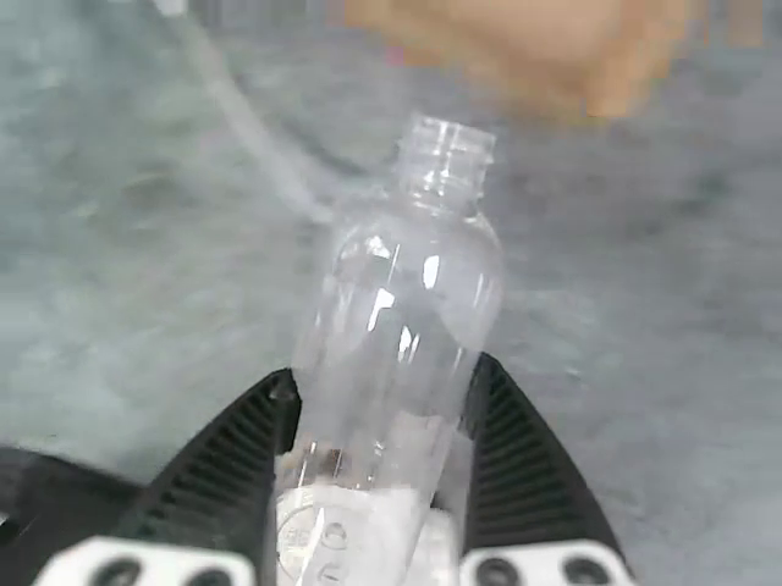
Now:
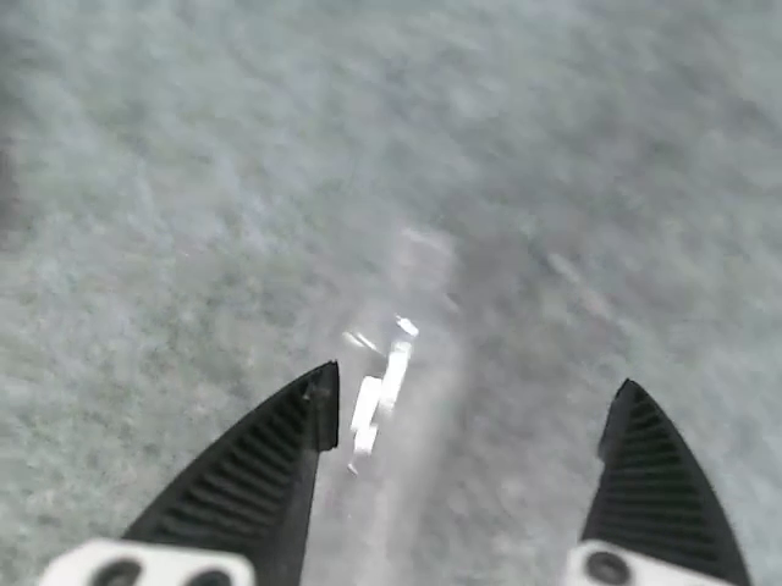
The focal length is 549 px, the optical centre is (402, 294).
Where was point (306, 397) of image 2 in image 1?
on the gripper
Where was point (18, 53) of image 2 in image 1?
out of view
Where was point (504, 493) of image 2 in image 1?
out of view
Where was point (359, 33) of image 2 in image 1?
out of view
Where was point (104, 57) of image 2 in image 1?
out of view
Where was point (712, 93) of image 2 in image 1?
out of view
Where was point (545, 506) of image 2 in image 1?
out of view
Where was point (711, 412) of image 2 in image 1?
out of view
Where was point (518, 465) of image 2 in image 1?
out of view
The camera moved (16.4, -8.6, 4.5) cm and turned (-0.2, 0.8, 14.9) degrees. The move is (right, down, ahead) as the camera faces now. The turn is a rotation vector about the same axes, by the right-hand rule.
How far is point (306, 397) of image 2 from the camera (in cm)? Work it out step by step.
In image 1: it moves with the camera, so can't triangulate
Depth ≈ 11.7 cm
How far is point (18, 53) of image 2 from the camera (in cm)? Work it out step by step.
In image 1: out of view, so can't triangulate
Depth ≈ 14.6 cm
